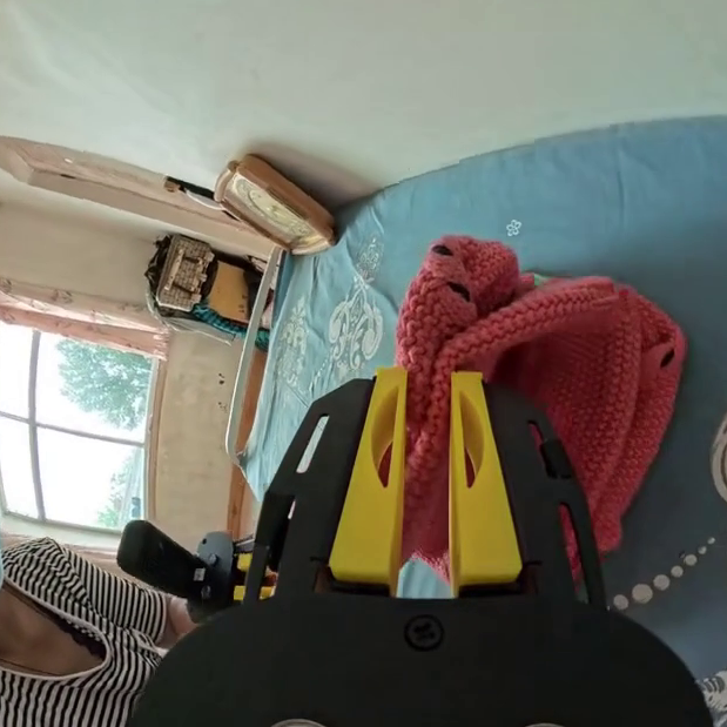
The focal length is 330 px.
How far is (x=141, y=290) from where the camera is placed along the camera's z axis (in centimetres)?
275.2

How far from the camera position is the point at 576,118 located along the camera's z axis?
1.027 ft

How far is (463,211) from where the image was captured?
495 mm

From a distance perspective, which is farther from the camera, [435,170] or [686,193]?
[435,170]

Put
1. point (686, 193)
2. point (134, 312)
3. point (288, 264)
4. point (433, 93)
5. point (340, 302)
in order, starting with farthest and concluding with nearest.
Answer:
point (134, 312) > point (288, 264) > point (340, 302) > point (433, 93) > point (686, 193)

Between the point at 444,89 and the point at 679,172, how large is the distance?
0.34 m

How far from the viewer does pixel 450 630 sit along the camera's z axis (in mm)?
42

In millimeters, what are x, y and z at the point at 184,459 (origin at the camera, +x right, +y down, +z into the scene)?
(-1953, 988, 3232)

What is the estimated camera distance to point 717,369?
6.82 inches

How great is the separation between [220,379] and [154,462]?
1.18 m

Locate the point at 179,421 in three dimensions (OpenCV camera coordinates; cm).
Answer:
(-193.5, 56.3, 316.1)

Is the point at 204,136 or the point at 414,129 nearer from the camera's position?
the point at 414,129

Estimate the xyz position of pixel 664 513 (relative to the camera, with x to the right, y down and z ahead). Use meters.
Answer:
(0.262, 0.135, 0.190)

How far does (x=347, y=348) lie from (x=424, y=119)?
0.49m

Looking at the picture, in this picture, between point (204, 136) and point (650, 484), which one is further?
point (204, 136)

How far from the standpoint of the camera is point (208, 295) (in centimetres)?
244.9

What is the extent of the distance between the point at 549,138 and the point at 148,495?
421.6 centimetres

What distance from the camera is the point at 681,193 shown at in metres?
0.20

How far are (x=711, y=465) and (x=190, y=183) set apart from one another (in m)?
1.56

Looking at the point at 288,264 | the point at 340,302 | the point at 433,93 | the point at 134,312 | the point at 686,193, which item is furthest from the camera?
the point at 134,312

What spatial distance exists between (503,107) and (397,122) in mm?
200

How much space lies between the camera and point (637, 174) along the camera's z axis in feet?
0.82

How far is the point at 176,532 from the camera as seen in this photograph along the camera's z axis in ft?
10.63
